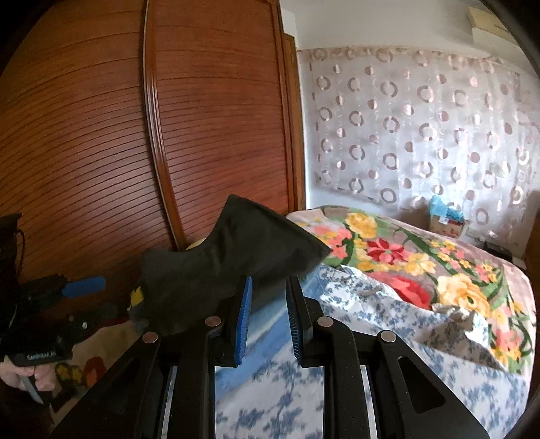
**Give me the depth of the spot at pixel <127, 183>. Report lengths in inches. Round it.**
20 inches.

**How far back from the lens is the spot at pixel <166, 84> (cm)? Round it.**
49 centimetres.

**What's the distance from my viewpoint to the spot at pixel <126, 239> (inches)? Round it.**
22 inches.

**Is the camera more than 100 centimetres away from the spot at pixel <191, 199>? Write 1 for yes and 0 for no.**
0

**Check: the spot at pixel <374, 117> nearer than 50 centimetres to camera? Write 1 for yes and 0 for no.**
0

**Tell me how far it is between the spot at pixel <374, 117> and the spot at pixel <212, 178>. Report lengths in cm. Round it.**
94 centimetres.

